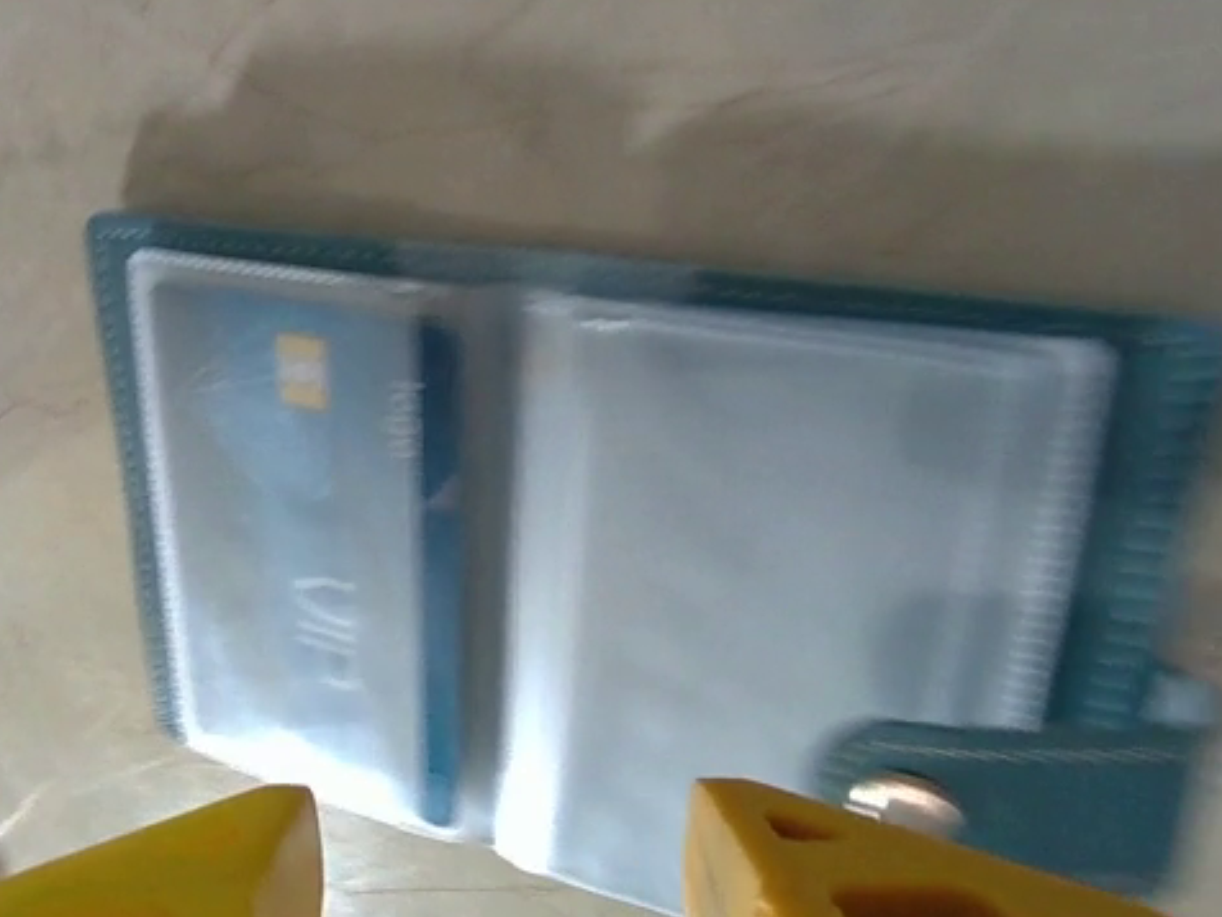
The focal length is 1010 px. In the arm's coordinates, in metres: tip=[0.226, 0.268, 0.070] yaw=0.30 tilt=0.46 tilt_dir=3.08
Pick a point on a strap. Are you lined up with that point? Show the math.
Strap: pixel (1079, 802)
Going straight down, the gripper lands at: (656, 609)
Error right in the picture ~ 0.053 m
Error up in the picture ~ -0.017 m
Picture right, in the arm's axes = (cos(yaw), sin(yaw)) = (cos(0.30), sin(0.30)) = (0.955, 0.296)
Picture up, in the arm's axes = (-sin(yaw), cos(yaw)) = (-0.296, 0.955)
Move = error right * picture right + error up * picture up = 0.053 * (0.955, 0.296) + (-0.017) * (-0.296, 0.955) = (0.056, -0.001) m
Target = tip + move = (0.226, 0.268) + (0.056, -0.001) = (0.282, 0.267) m
Length of the move = sqrt(0.056**2 + (-0.001)**2) = 0.056 m
Lined up (within 0.02 m)? 0.056 >= 0.02, so no
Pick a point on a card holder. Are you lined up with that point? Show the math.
Card holder: pixel (1017, 443)
Going straight down, the gripper lands at: (656, 609)
Error right in the picture ~ 0.041 m
Error up in the picture ~ 0.028 m
Picture right, in the arm's axes = (cos(yaw), sin(yaw)) = (cos(0.30), sin(0.30)) = (0.955, 0.296)
Picture up, in the arm's axes = (-sin(yaw), cos(yaw)) = (-0.296, 0.955)
Move = error right * picture right + error up * picture up = 0.041 * (0.955, 0.296) + 0.028 * (-0.296, 0.955) = (0.031, 0.039) m
Target = tip + move = (0.226, 0.268) + (0.031, 0.039) = (0.257, 0.307) m
Length of the move = sqrt(0.031**2 + 0.039**2) = 0.050 m
Lined up (within 0.02 m)? 0.050 >= 0.02, so no
